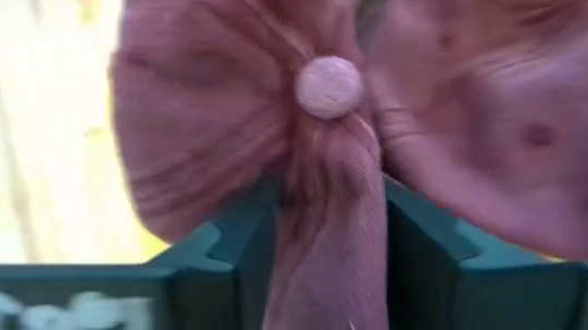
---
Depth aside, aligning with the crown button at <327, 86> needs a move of 0.002 m to the left and 0.037 m up.
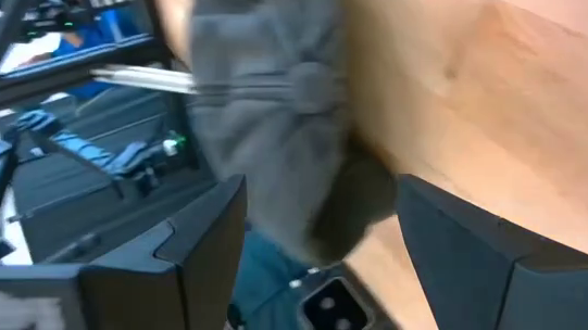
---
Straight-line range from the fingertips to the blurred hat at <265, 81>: 0.091 m.
